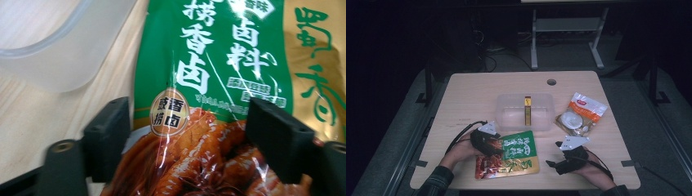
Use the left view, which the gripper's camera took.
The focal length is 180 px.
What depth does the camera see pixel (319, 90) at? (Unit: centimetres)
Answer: About 11.4 centimetres.
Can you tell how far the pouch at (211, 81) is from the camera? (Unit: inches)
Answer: About 4.2 inches.
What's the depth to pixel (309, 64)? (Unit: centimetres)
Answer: About 12.2 centimetres.
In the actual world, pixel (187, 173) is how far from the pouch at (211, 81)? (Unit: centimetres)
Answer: About 5.4 centimetres.
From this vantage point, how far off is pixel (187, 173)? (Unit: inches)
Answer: About 3.5 inches.
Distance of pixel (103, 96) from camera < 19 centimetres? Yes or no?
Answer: Yes.
